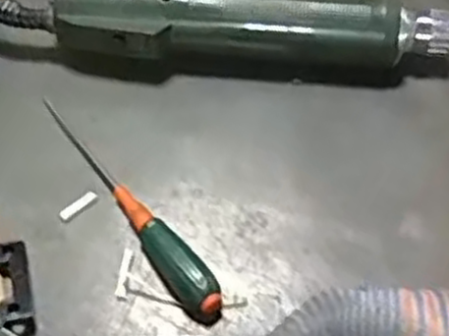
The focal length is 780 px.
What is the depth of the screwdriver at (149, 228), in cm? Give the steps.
Opposite edges: (47, 100), (213, 322)
Physical size across the line of sight ≈ 13.2 cm
Size in pixels = √((213 - 47)² + (322 - 100)²) = 277 px
Depth = focal length · physical size / size in pixels = 780 · 13.2 / 277 = 37.2 cm
